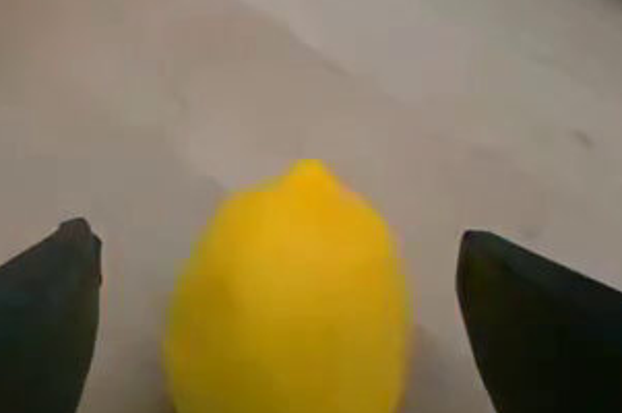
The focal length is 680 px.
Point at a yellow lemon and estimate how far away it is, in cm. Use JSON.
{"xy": [290, 321], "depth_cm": 11.7}
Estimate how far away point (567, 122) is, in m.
0.172
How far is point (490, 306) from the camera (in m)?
0.096
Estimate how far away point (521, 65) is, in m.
0.177
